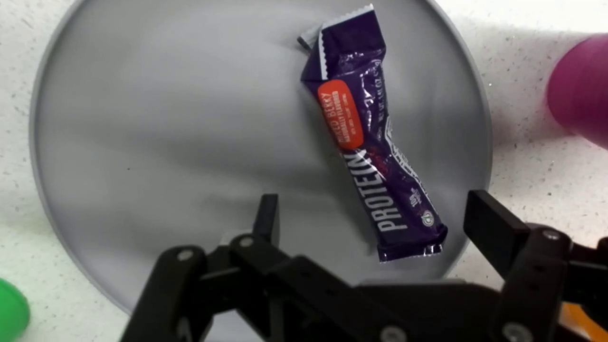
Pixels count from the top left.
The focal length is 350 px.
| the spot at pixel (543, 139) compared to the spot at pixel (345, 60), nearer | the spot at pixel (345, 60) |
| the spot at pixel (84, 98) compared to the spot at pixel (532, 278), nearer | the spot at pixel (532, 278) |
| Distance (the spot at pixel (321, 161), the spot at pixel (457, 131)) | 8.1cm |
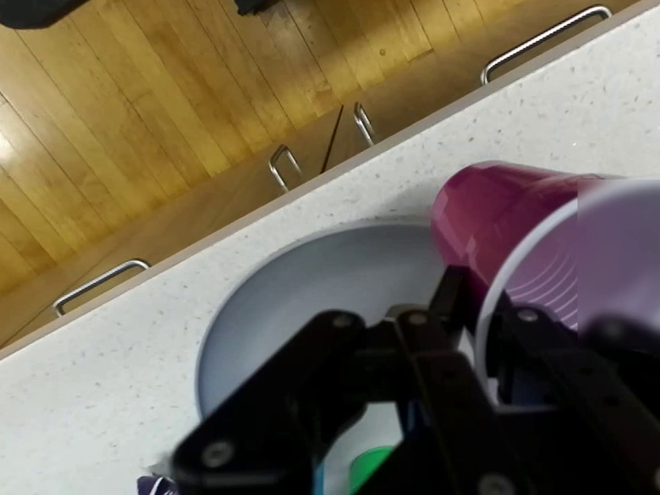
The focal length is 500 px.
| the spot at pixel (440, 431) compared to the spot at pixel (401, 224), nearer | the spot at pixel (440, 431) |
| the spot at pixel (128, 392) compared to the spot at pixel (112, 214), nearer | the spot at pixel (128, 392) |
| Distance (the spot at pixel (401, 224), the spot at pixel (300, 347)) | 18.8cm |
